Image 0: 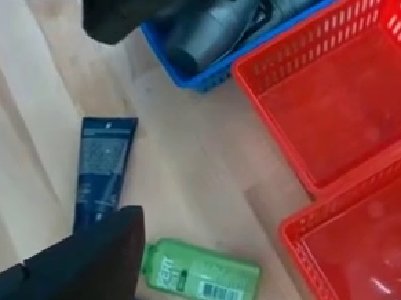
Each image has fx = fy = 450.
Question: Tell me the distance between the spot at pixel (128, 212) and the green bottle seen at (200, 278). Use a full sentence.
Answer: distance from the spot at pixel (128, 212) to the green bottle seen at (200, 278) is roughly 227 mm

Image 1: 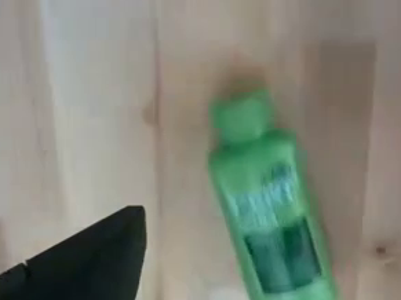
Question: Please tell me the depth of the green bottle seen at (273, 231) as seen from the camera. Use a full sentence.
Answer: In camera coordinates, the green bottle seen at (273, 231) has a depth of 173 mm.

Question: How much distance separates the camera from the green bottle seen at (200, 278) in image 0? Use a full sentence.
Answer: The green bottle seen at (200, 278) in image 0 has a depth from the camera of 314 mm.

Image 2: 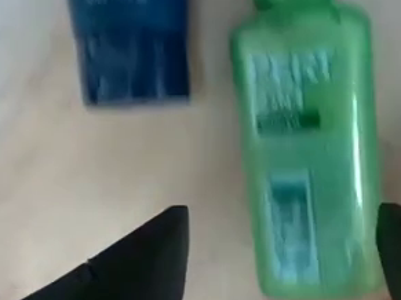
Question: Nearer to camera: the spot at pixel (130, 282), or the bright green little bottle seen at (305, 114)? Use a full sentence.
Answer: Between the spot at pixel (130, 282) and the bright green little bottle seen at (305, 114), the one more in the foreground is the spot at pixel (130, 282).

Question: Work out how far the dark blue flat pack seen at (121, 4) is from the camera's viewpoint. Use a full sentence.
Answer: In camera coordinates, the dark blue flat pack seen at (121, 4) has a depth of 116 mm.

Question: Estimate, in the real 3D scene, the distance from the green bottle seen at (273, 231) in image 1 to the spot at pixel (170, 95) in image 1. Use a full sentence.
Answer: A straight line from the green bottle seen at (273, 231) in image 1 to the spot at pixel (170, 95) in image 1 would be 70 mm long.

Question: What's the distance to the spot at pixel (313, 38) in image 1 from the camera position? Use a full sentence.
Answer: The range from the camera to the spot at pixel (313, 38) in image 1 is 175 mm.

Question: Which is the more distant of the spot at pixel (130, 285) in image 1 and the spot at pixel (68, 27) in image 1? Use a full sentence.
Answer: In terms of distance to the camera, between the spot at pixel (130, 285) in image 1 and the spot at pixel (68, 27) in image 1 the larger belongs to the spot at pixel (68, 27) in image 1.

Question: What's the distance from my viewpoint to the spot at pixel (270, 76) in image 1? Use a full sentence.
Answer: The distance from the camera to the spot at pixel (270, 76) in image 1 is 182 mm.

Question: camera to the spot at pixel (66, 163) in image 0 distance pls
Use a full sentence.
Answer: The range from the camera to the spot at pixel (66, 163) in image 0 is 383 mm.

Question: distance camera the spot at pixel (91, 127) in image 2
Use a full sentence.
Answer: The distance between the lens and the spot at pixel (91, 127) in image 2 is 147 mm.

